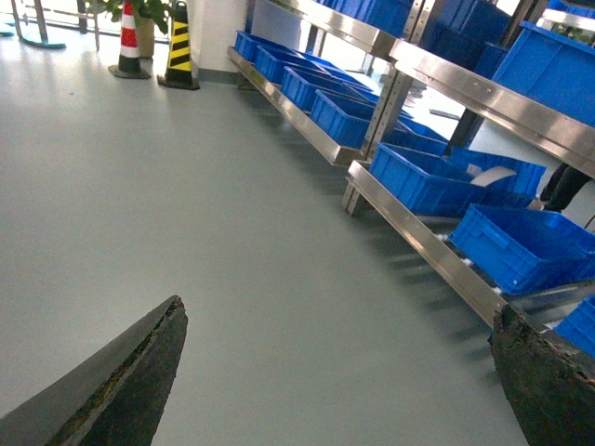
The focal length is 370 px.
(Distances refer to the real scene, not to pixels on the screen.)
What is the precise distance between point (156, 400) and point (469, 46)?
86.65 inches

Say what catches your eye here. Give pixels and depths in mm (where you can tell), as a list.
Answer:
- stainless-steel rack (445, 89): 1312 mm
- smooth grey floor (185, 204)

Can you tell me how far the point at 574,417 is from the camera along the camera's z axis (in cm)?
7.0

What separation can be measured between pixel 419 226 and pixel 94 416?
4.886 feet

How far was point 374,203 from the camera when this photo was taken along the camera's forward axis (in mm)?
1686

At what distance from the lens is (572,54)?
990mm

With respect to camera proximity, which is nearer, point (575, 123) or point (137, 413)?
point (137, 413)

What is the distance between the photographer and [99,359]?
74mm

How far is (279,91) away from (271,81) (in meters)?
0.20

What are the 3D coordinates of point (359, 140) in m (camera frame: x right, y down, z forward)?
(0.295, -0.488, 1.992)

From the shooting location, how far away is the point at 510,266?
1281mm

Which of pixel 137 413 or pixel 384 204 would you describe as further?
pixel 384 204

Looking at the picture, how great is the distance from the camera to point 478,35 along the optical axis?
1853 mm

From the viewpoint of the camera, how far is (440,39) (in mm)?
1769

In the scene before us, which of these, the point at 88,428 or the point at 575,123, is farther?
the point at 575,123

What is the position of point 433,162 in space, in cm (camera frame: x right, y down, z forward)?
(67.3, -36.1, 192.6)

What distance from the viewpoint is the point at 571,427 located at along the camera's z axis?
7.0cm

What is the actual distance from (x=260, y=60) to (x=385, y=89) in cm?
133.4
